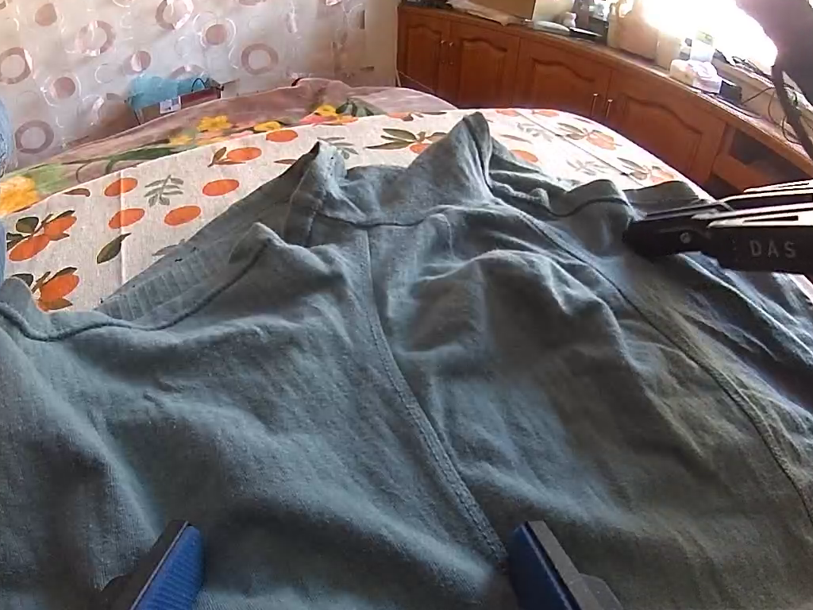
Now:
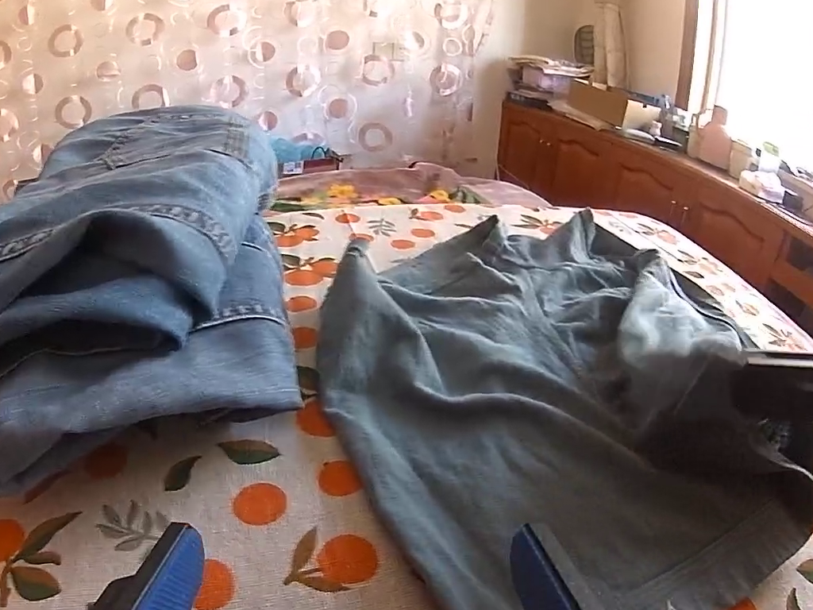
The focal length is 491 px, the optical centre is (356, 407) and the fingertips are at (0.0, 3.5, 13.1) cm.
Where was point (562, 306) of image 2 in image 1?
[417, 299]
